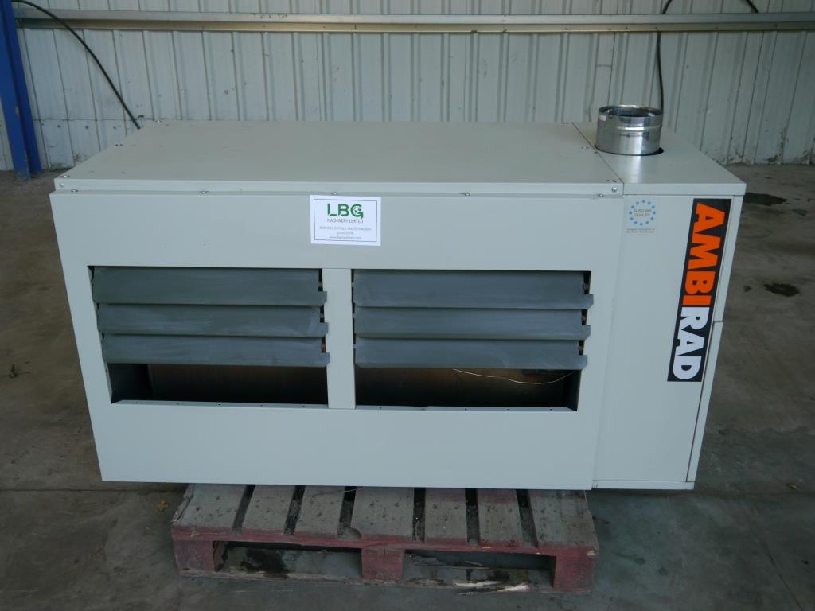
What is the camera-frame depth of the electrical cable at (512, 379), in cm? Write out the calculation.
Opposite edges: (453, 371), (571, 375)
True size parallel to the image plane ≈ 28.6 cm
Apparent size = √((571 − 453)² + (375 − 371)²) = 118 px
Focal length ≈ 800 px
Distance = focal length × true size / apparent size = 800 × 28.6 / 118 = 193.9 cm
